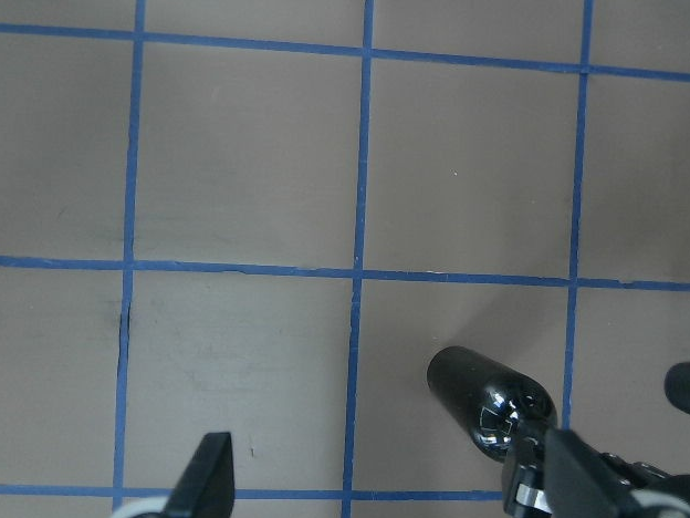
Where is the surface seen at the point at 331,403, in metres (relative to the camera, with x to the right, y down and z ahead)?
(-0.015, 0.155, 0.551)

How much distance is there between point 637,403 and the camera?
57.3cm

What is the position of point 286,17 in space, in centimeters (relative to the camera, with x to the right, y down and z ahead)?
(-6.2, -25.8, 54.4)

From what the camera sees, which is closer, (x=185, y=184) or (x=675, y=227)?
(x=185, y=184)

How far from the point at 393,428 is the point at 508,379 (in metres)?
0.186

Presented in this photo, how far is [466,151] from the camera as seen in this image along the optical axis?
55.8cm

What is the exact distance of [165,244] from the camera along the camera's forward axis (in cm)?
53.7

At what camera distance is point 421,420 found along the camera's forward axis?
55.7 centimetres

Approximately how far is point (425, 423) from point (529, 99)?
0.374 metres

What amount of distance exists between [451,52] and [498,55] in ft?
0.170

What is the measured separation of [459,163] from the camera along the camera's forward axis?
0.557 metres

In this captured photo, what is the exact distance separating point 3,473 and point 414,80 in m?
0.596

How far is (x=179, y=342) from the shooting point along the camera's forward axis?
1.769ft

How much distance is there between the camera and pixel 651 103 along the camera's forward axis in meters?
0.571

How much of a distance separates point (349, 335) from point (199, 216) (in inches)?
8.03

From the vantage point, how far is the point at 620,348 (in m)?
0.571

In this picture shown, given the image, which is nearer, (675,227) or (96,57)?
(96,57)

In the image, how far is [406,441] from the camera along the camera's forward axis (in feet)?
1.825

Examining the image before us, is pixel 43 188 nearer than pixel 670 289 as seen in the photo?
Yes

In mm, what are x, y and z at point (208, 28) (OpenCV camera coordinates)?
(-144, -243, 538)

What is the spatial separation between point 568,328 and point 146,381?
0.461 metres
